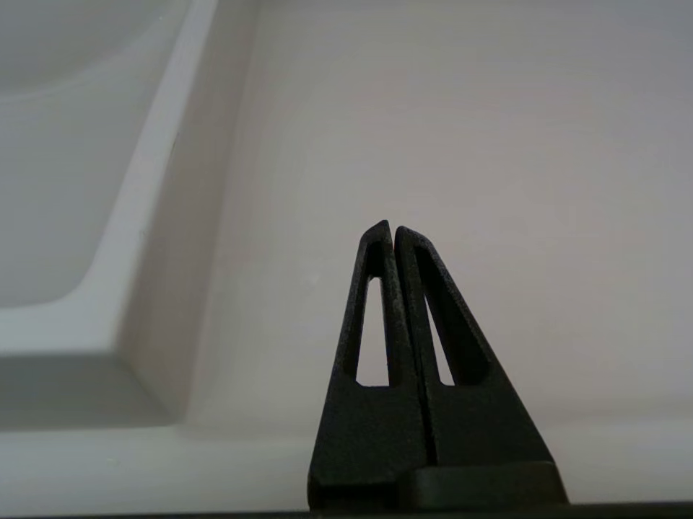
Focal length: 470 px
Prompt: distance camera the point at x=118, y=143
Use centimetres. Return JSON.
Response: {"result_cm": 32.3}

Prompt: What distance separates the basin seen at x=8, y=179 from the camera in centimetres? Return JSON.
Response: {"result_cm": 30.6}

Prompt: Along the viewing direction, how far away is the counter seen at x=512, y=144 in centimetres? Return JSON.
Response: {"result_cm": 29.0}

Prompt: What's the camera's distance to the point at x=273, y=360 in centimetres? Return JSON.
Response: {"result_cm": 21.3}

Prompt: distance the basin seen at x=8, y=179 and the counter seen at x=512, y=144
Use centimetres. Return JSON.
Response: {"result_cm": 32.5}

Prompt: Which is further into the scene, the point at x=10, y=267 or the point at x=115, y=65? Return JSON.
Response: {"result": "point at x=115, y=65"}

